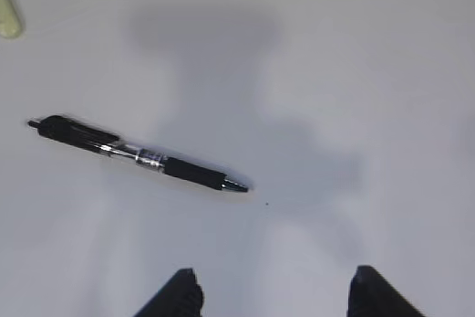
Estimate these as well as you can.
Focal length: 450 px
Input: Is the pen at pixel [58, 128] right of the gripper or left of it?
A. left
B. right
Output: A.
Input: how much further forward from fingertips to the pen
A. 30.8 centimetres
B. 18.2 centimetres
Output: B.
